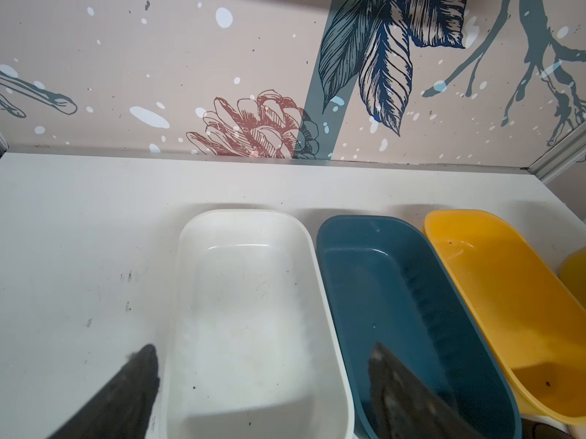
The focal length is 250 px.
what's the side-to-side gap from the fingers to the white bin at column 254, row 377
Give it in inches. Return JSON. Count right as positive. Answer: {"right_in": -0.3}
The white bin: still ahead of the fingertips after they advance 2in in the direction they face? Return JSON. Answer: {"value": true}
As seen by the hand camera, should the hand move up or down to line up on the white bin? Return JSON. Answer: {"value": "down"}
